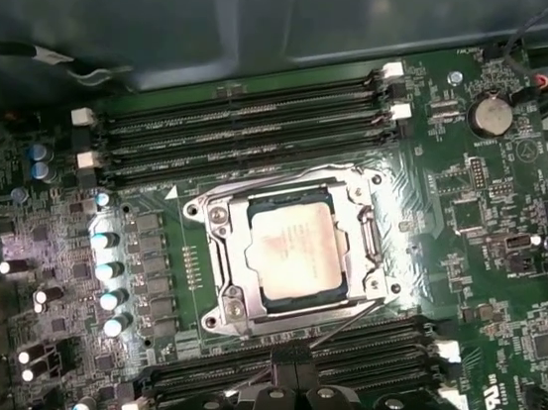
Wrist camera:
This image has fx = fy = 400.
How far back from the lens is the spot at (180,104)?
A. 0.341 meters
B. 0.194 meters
B.
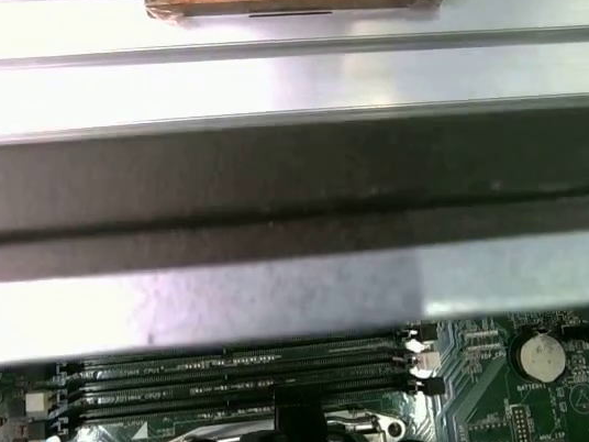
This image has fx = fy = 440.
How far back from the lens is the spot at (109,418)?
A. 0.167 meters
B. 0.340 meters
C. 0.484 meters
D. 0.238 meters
A.
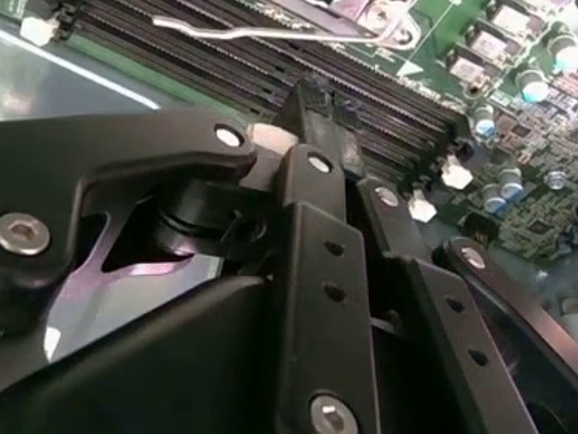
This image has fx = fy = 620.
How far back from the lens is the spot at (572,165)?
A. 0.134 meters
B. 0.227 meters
B.
